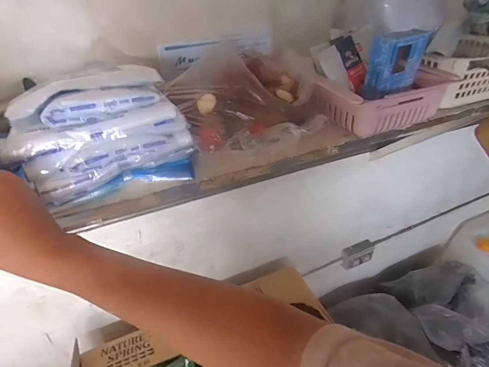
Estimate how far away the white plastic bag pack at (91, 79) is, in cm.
34.8
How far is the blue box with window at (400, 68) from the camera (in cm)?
45.8
